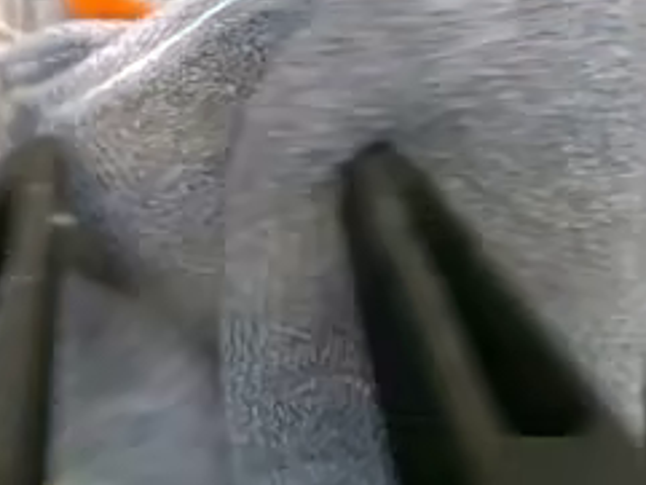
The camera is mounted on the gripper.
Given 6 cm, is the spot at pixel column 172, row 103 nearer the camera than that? Nope
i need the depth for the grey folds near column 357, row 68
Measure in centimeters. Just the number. 12.0
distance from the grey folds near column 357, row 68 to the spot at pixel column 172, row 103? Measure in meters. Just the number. 0.026
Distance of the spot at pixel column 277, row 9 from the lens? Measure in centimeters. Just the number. 11.6
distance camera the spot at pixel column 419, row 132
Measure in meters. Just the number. 0.125
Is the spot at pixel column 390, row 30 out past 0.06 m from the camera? Yep
